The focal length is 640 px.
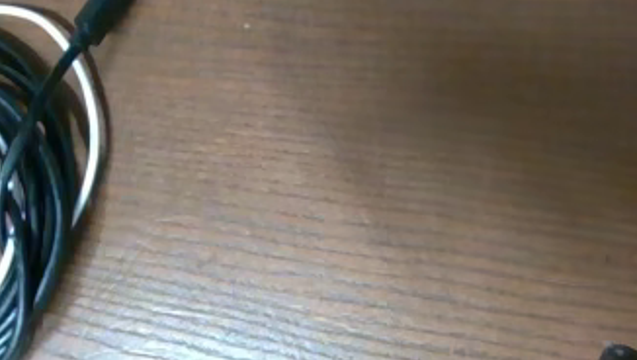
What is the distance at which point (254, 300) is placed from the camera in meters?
0.223

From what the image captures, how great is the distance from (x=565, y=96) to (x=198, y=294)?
142 millimetres

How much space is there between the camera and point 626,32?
218mm

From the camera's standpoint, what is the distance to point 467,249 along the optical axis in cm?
21.7

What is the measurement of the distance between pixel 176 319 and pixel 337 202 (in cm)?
7.1

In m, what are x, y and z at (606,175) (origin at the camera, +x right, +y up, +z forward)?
(0.093, 0.001, 0.215)

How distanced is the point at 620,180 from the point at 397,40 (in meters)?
0.086

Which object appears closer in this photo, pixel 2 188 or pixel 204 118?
pixel 2 188

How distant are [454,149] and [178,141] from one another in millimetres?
97

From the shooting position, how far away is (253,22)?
0.231m

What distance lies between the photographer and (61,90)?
23.6 cm

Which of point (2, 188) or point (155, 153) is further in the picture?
point (155, 153)

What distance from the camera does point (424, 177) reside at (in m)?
0.220

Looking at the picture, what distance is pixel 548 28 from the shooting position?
0.724 ft

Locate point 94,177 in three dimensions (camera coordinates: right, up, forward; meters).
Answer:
(-0.084, 0.001, 0.232)

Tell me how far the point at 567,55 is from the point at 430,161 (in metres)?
0.056

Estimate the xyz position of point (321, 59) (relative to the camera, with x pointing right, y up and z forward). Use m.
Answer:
(0.001, 0.043, 0.227)

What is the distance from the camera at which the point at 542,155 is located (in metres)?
0.217

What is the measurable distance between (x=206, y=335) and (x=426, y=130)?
10.5cm

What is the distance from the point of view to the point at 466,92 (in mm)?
221
